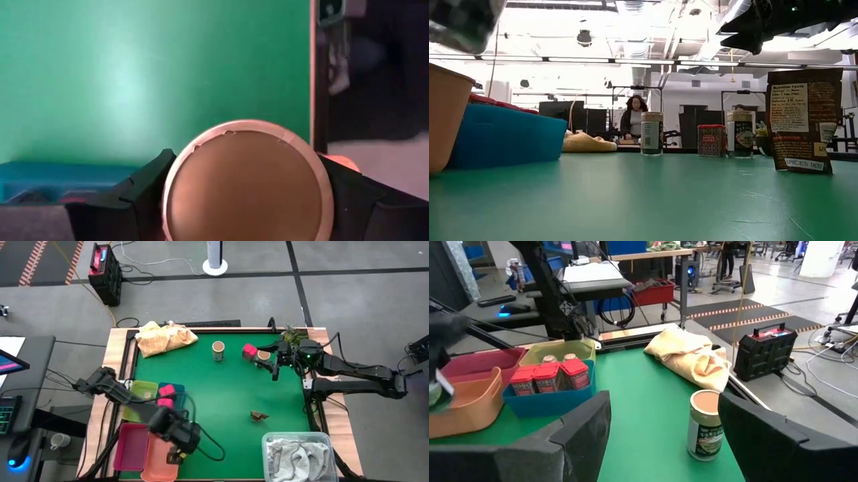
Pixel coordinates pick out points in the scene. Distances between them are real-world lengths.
pixel (273, 44) / pixel (90, 144) distance: 0.258m.
range to the tan-lidded jar at (246, 184): 0.073m.
measured distance pixel (373, 127) to the tan-lidded jar at (246, 184): 0.309m.
est. distance pixel (11, 117) to pixel (106, 173): 0.130m.
distance between pixel (344, 187) and pixel (28, 144): 0.325m.
proximity winner pixel (106, 173) vs pixel (344, 187): Pixel (344, 187).
